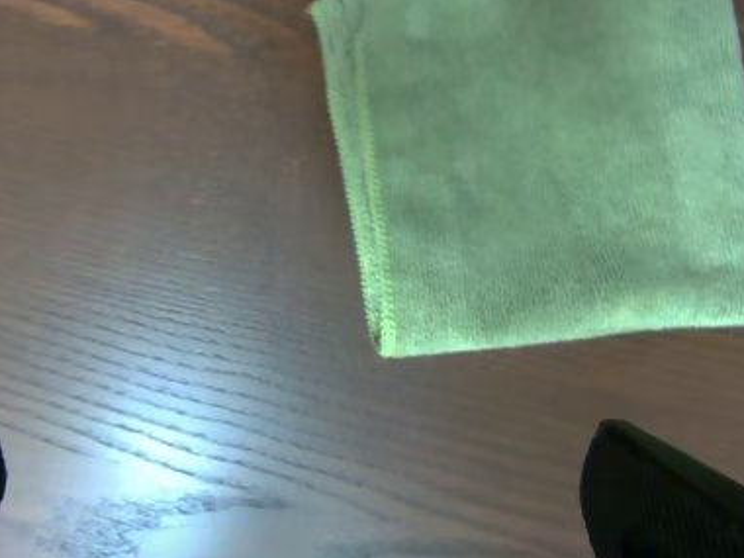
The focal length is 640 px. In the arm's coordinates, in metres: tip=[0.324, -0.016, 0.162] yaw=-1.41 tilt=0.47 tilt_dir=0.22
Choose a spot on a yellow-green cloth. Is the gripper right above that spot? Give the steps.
Yellow-green cloth: at (539, 102)
Spot straight below the gripper: (293, 310)
Gap right in the image: about 0.094 m
Gap up in the image: about 0.083 m
Image right, in the arm's axes = (cos(yaw), sin(yaw)) = (cos(-1.41), sin(-1.41)) = (0.160, -0.987)
Image up, in the arm's axes = (-sin(yaw), cos(yaw)) = (0.987, 0.160)
Move = gap right * image right + gap up * image up = 0.094 * (0.160, -0.987) + 0.083 * (0.987, 0.160) = (0.097, -0.079) m
New position = tip + move = (0.324, -0.016) + (0.097, -0.079) = (0.421, -0.095) m
Distance to move = sqrt(0.097^2 + (-0.079)^2) = 0.125 m
Lined up (within 0.02 m)? 0.125 >= 0.02, so no
